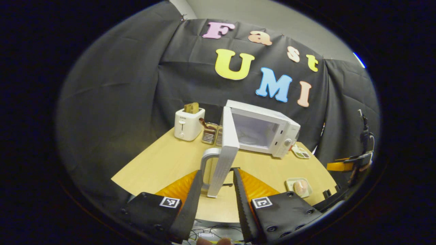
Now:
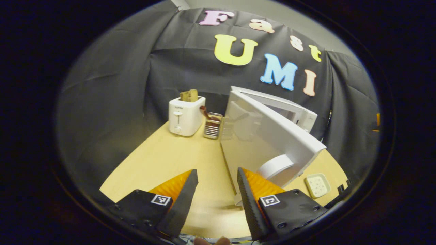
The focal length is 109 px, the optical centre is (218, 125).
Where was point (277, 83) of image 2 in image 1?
[271, 95]
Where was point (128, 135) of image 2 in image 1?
[137, 137]
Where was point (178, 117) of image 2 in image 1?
[182, 125]
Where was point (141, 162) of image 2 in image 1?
[152, 158]
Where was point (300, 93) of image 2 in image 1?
[294, 104]
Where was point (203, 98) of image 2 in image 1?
[203, 110]
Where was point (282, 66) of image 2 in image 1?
[276, 79]
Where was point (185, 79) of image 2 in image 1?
[189, 91]
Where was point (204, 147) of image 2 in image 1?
[202, 150]
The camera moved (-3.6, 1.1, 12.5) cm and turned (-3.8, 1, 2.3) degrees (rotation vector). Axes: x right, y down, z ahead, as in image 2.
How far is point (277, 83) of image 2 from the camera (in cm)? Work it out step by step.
Match in image 1: (271, 95)
Lens distortion: too large to triangulate
Depth by eye ≈ 80.1 cm
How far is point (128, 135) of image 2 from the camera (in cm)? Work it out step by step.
Match in image 1: (137, 137)
Lens distortion: too large to triangulate
Depth by eye ≈ 58.0 cm
